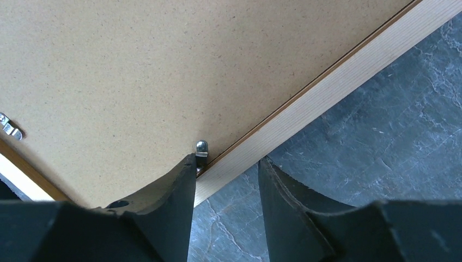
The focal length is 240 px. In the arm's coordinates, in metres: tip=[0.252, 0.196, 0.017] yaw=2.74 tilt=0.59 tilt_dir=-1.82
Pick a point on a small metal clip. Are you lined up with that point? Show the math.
Small metal clip: at (12, 131)
Going straight down, the gripper lands at: (228, 159)
Error right in the image ≈ -0.156 m
Error up in the image ≈ 0.012 m
Image right, in the arm's axes = (cos(yaw), sin(yaw)) = (cos(2.74), sin(2.74)) = (-0.920, 0.391)
Image up, in the arm's axes = (-sin(yaw), cos(yaw)) = (-0.391, -0.920)
Move = error right · image right + error up · image up = -0.156 · (-0.920, 0.391) + 0.012 · (-0.391, -0.920) = (0.139, -0.072) m
Goal = tip + move = (0.252, 0.196) + (0.139, -0.072) = (0.391, 0.124) m
Length of the move = √(0.139² + (-0.072)²) = 0.157 m
Lined up (within 0.02 m)? 0.157 ≥ 0.02, so no
